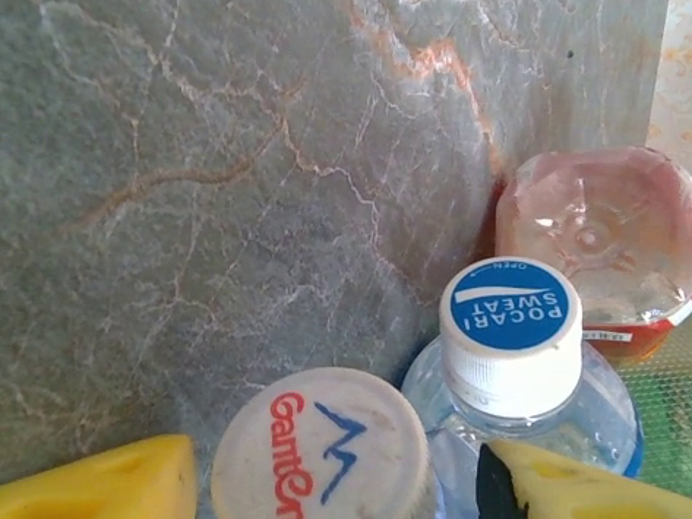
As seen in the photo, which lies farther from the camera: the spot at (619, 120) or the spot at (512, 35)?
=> the spot at (619, 120)
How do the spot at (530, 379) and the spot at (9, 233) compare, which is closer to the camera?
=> the spot at (9, 233)
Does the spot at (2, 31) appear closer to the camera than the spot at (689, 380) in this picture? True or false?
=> true
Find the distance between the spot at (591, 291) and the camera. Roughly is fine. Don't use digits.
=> seven inches
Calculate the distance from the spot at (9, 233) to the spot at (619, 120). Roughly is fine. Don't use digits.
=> thirteen inches
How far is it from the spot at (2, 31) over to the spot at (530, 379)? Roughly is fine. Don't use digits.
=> four inches
